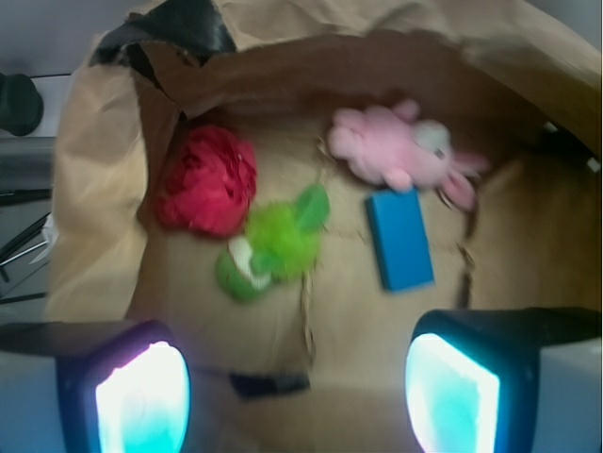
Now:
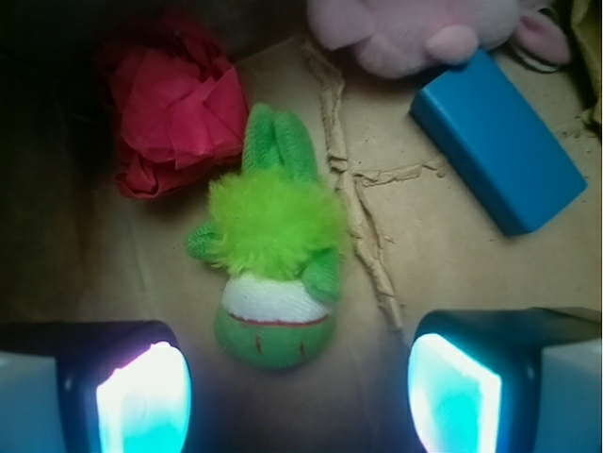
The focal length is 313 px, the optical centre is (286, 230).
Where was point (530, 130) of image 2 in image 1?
[418, 241]
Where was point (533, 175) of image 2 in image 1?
[407, 265]
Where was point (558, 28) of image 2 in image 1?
[472, 189]
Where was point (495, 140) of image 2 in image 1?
[396, 239]
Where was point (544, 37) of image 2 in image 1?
[458, 190]
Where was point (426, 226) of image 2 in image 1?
[344, 267]
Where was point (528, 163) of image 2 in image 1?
[407, 258]
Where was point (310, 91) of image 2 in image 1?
[314, 162]
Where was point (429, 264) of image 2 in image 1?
[337, 287]
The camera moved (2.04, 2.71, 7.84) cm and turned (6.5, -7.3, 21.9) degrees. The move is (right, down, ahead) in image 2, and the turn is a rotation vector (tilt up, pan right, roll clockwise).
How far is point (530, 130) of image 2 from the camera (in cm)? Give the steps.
Same point in image 1: (418, 241)
Lens distortion: too large to triangulate
Depth: about 10.3 cm
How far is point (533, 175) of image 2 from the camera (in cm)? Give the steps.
Same point in image 1: (407, 265)
Lens distortion: too large to triangulate
Depth: about 10.1 cm
